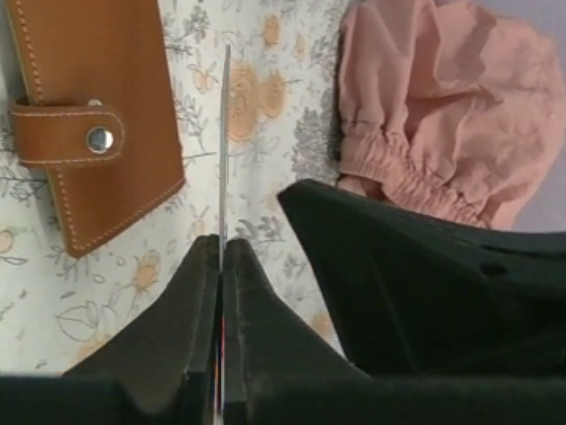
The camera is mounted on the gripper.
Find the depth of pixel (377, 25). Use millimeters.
505mm
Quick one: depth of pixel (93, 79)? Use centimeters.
24.4cm
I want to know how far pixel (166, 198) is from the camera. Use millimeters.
293mm
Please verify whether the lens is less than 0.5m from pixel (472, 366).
yes
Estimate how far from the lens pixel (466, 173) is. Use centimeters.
55.7cm
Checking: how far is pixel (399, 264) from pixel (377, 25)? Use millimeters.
310mm
